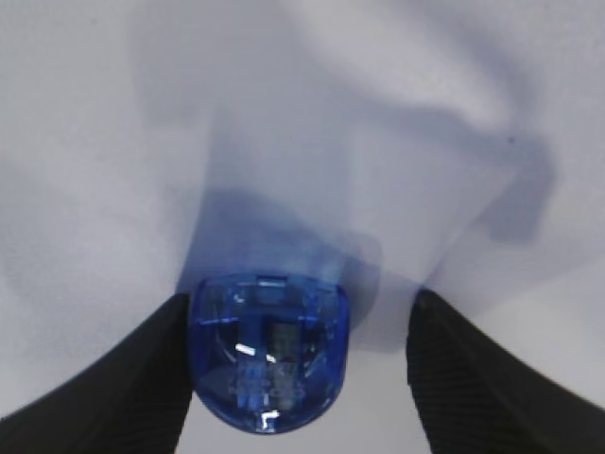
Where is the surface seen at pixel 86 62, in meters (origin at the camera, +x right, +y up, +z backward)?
(-0.042, 0.028, -0.090)

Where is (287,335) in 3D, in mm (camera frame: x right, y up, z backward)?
(-4, -28, -103)

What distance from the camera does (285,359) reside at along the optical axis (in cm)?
10.3

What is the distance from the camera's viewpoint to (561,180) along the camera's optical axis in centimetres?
10.0

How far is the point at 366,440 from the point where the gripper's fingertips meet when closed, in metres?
0.056

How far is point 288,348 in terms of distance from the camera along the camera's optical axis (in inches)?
4.06

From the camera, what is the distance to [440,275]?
0.371 feet

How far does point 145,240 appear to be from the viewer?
0.110 metres

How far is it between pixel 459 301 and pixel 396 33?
0.067 m

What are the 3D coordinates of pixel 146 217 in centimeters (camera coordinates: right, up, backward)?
(-3.6, -0.2, -10.7)

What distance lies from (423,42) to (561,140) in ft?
0.117

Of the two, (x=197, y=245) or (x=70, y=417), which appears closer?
(x=70, y=417)

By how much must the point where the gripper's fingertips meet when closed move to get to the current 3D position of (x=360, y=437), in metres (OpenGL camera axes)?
(0.019, -0.045, -0.024)

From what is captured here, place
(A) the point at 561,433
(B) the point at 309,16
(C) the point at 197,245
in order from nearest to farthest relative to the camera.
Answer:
(A) the point at 561,433 → (B) the point at 309,16 → (C) the point at 197,245

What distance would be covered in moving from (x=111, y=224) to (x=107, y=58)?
3.8cm

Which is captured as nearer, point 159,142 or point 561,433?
point 561,433

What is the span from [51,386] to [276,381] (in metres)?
0.075

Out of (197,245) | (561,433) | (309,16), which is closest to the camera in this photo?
(561,433)

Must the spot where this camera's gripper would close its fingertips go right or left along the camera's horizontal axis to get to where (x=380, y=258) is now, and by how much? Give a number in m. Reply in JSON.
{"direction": "right", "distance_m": 0.019}

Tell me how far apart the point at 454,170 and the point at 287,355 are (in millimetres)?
54

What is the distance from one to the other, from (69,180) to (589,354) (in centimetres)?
13.7

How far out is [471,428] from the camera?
83 millimetres

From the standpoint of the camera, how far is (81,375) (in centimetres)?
8.2

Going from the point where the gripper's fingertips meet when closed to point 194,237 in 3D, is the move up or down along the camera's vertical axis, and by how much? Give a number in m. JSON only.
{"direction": "up", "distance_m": 0.019}

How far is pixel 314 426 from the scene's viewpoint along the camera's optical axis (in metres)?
0.142

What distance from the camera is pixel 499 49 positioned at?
0.285ft

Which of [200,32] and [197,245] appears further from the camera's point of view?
[197,245]
